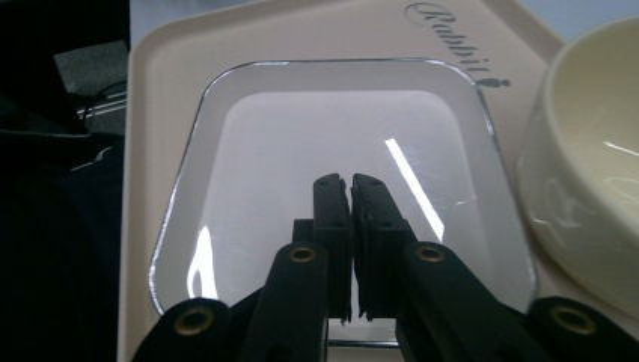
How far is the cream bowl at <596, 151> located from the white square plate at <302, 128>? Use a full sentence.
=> Going straight from the cream bowl at <596, 151> to the white square plate at <302, 128> covers 15.8 cm.
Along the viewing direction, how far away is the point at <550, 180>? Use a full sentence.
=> The camera sees the point at <550, 180> at a depth of 11.0 cm.
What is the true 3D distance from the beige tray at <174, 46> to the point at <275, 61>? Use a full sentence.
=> The distance of the beige tray at <174, 46> from the point at <275, 61> is about 8.7 cm.
